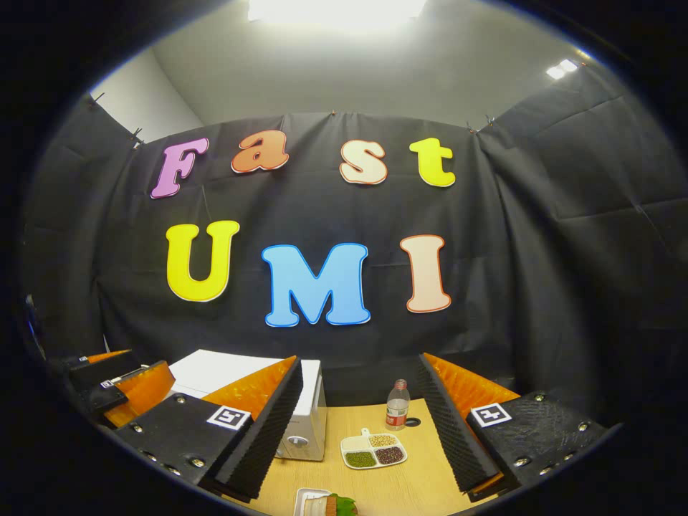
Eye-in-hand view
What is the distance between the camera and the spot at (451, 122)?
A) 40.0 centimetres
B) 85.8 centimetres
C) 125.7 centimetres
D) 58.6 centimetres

B

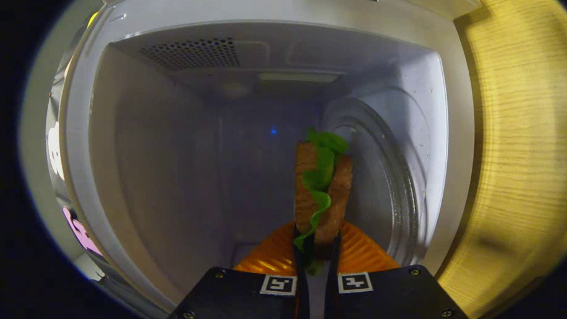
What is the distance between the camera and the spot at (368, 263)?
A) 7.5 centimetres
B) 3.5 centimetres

A

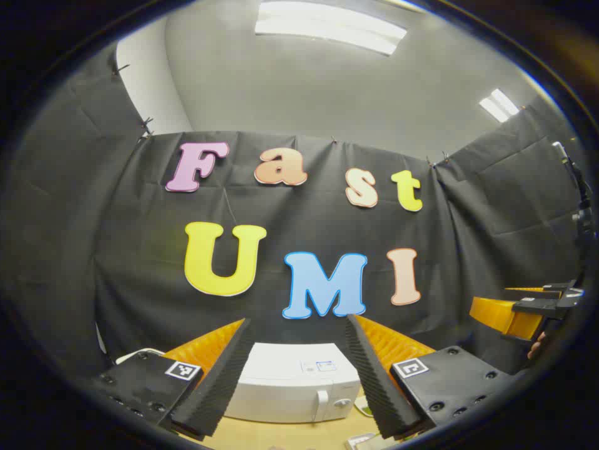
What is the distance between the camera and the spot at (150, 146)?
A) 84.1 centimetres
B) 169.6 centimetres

A

